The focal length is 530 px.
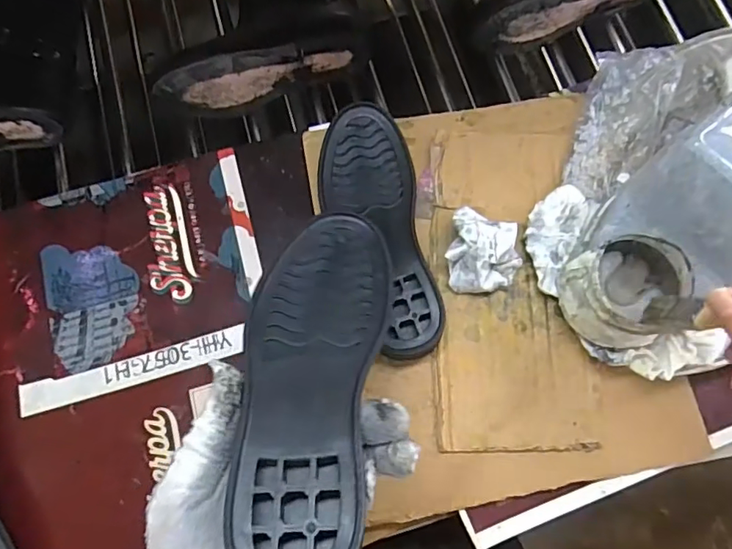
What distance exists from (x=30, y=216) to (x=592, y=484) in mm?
511

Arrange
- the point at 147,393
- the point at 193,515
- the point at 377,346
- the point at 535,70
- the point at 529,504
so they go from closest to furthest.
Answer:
the point at 193,515 < the point at 377,346 < the point at 529,504 < the point at 147,393 < the point at 535,70

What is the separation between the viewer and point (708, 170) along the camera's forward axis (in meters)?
0.313

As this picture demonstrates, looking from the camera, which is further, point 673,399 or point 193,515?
point 673,399

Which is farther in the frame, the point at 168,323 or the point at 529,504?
the point at 168,323

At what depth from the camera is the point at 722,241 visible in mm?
340

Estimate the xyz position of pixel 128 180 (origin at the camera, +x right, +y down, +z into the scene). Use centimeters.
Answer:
(-20.8, -8.3, 47.8)

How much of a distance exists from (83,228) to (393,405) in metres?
0.346

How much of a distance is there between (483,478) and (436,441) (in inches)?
1.70

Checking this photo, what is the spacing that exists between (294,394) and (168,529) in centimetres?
8.2

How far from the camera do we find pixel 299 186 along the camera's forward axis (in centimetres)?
46.3

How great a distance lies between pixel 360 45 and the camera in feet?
1.694

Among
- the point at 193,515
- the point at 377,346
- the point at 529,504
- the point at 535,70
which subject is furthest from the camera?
the point at 535,70

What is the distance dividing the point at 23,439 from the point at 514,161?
0.458 m

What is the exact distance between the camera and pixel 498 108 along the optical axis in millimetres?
478

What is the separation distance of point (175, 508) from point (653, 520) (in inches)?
46.44

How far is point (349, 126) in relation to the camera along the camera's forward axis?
0.456 m

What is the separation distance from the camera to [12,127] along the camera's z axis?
509 mm

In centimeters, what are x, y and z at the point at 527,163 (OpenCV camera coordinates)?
(13.9, -9.5, 45.3)

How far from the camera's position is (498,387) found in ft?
1.289

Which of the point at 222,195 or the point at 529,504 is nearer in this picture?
the point at 529,504

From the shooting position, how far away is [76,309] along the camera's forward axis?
44.9 cm

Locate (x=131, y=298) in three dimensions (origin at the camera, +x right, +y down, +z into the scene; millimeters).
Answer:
(-194, 20, 450)
